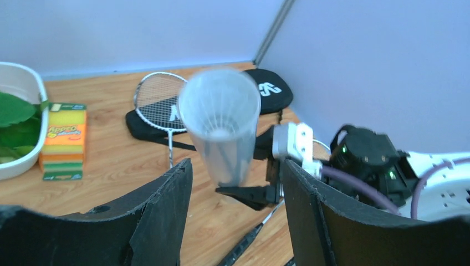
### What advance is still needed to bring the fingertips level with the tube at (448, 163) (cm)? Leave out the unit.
11.0

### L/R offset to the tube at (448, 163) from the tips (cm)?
right: 31.3

